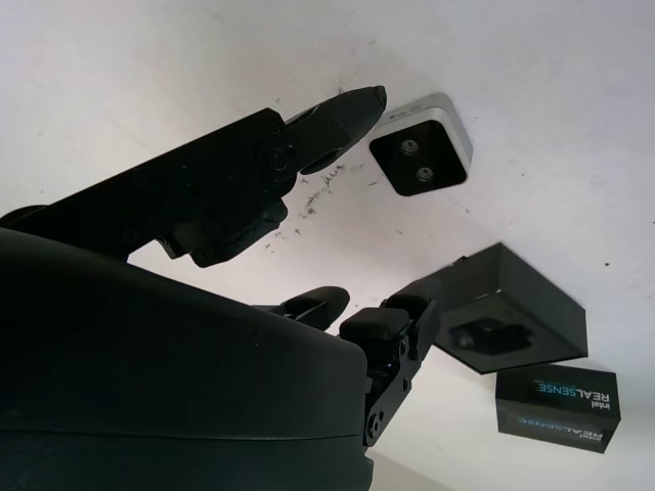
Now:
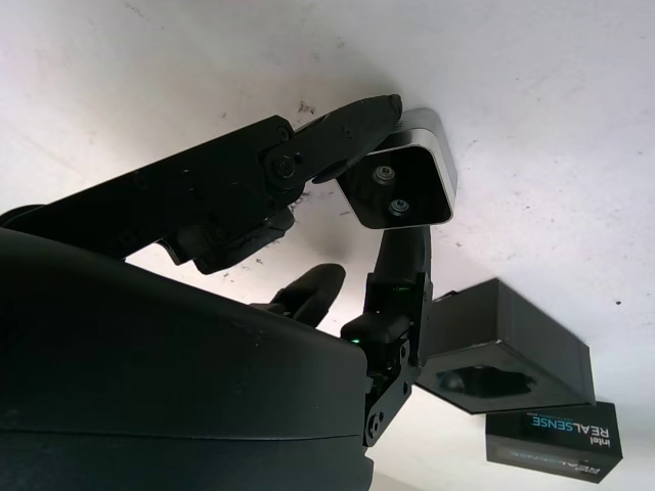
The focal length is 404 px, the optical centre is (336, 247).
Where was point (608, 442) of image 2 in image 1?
[608, 406]
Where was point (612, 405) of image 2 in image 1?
[613, 374]
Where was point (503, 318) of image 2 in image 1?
[505, 274]
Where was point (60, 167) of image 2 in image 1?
[136, 146]
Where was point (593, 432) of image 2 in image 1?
[594, 397]
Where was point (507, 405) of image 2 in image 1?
[511, 362]
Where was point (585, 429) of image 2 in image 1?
[588, 394]
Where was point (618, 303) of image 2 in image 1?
[607, 264]
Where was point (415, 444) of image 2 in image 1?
[431, 426]
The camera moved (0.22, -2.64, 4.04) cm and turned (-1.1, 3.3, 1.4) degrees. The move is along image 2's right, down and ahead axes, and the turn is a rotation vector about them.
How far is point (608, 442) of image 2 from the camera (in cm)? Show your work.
Match in image 1: (608, 406)
Lens distortion: small
Corrected for the turn = (608, 406) rotated by (1.1, -3.3, -1.4) degrees = (577, 385)
Shift in y = 385 − 442 = -57 px
Pixels from centre = 385 − 247 = 138 px
Depth = (focal length × move down − pixels from centre × move ahead) / shift = (404 × (-2.64) − 138 × 4.04) / (-57) = (-1066.56 − 557.52) / (-57) = -1624.08 / (-57) = 28.5 cm
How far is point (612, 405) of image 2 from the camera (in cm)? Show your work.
Match in image 1: (613, 374)
Lens distortion: small
Corrected for the turn = (613, 374) rotated by (1.1, -3.3, -1.4) degrees = (581, 355)
Shift in y = 355 − 405 = -50 px
Pixels from centre = 355 − 247 = 108 px
Depth = (focal length × move down − pixels from centre × move ahead) / shift = (404 × (-2.64) − 108 × 4.04) / (-50) = (-1066.56 − 436.32) / (-50) = -1502.88 / (-50) = 30.1 cm
